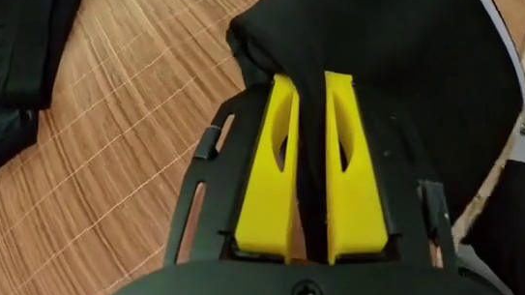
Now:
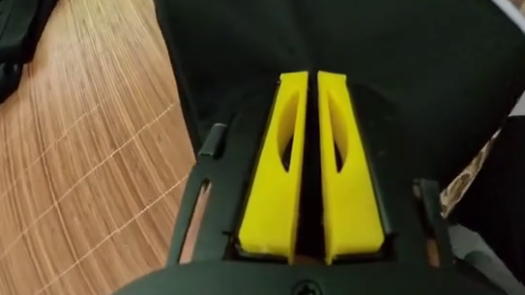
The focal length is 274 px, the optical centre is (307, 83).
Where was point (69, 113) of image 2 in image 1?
[119, 179]
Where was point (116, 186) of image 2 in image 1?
hidden
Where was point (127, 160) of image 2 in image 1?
hidden
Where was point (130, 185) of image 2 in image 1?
hidden
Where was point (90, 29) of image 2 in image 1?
[123, 79]
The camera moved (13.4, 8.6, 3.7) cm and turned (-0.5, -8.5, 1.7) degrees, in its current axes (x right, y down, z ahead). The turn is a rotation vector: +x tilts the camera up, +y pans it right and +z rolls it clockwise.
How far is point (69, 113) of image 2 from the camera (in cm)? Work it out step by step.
In image 1: (119, 179)
Lens distortion: too large to triangulate
Depth by eye ~ 29.0 cm
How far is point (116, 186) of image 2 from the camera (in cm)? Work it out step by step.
In image 1: hidden, so can't triangulate
Depth by eye ~ 24.7 cm
